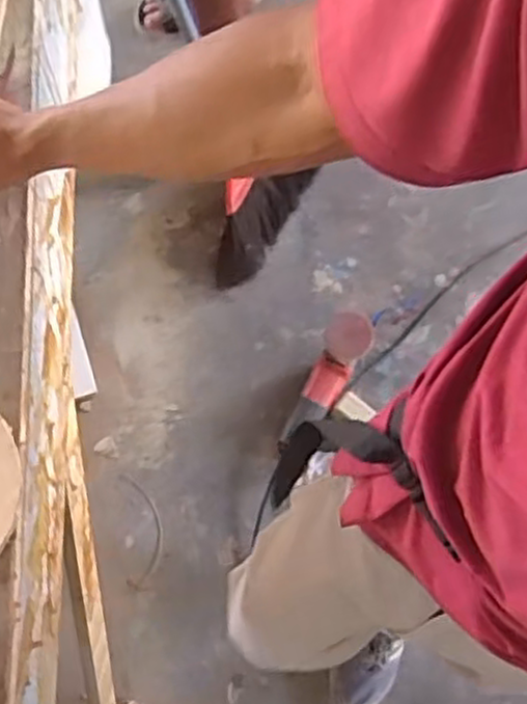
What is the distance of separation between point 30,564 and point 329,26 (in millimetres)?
465

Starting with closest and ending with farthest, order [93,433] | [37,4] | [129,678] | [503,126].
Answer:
[503,126]
[37,4]
[129,678]
[93,433]

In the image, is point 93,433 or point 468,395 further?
point 93,433

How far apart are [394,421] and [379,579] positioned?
0.155 meters

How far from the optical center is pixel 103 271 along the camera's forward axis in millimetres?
1512

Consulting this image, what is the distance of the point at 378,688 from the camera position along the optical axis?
1.240 m

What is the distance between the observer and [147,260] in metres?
1.535

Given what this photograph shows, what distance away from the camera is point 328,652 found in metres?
0.777

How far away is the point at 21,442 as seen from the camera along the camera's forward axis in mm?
617

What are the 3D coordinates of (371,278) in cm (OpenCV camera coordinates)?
(19.1, -12.1, 150.7)

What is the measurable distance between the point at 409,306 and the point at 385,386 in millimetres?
153

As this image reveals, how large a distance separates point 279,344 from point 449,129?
3.599ft

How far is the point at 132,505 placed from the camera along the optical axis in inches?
53.20

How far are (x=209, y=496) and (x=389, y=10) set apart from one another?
109.1 cm

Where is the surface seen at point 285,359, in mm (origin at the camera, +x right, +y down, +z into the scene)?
(36, 23, 1451)

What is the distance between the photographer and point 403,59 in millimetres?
354

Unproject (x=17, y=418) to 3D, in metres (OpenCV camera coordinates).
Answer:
(-0.206, 0.055, 0.621)

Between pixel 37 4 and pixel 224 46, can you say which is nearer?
pixel 224 46

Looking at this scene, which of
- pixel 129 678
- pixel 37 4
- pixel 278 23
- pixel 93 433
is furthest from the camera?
pixel 93 433

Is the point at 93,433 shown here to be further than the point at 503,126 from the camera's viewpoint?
Yes

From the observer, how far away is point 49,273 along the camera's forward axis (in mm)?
742

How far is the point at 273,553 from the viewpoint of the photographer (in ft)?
2.258

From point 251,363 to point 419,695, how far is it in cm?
65.7
